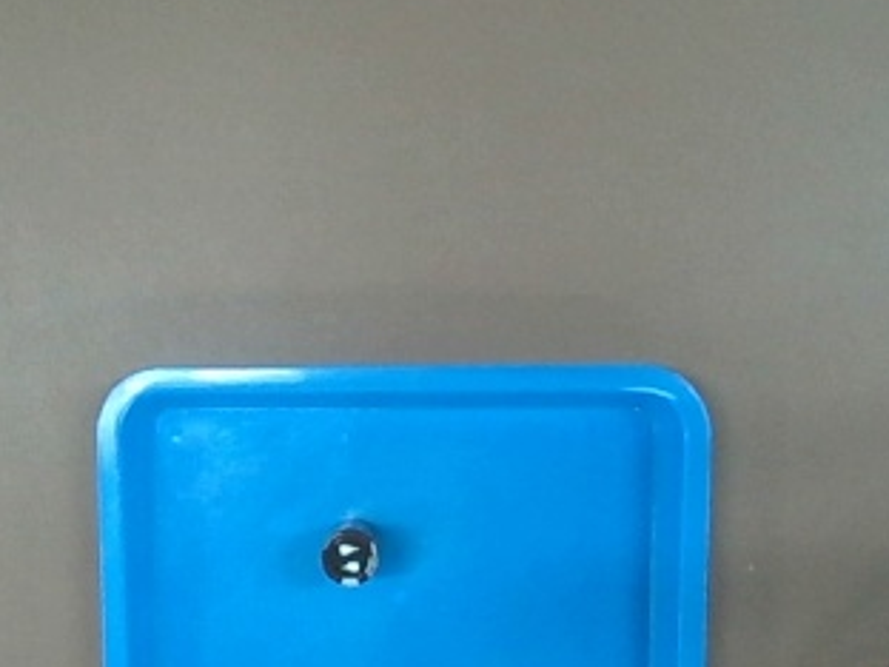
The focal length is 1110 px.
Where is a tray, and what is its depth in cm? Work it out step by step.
Pixel: (528, 628)
Edges: (101, 604), (708, 604)
Size in the image = 708 − 101 = 607 px
Actual size ≈ 33.7 cm
Depth = focal length × actual size / size in the image = 1110 × 33.7 / 607 = 61.6 cm
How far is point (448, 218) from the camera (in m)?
0.620
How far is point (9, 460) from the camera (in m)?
0.648
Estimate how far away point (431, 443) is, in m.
0.629
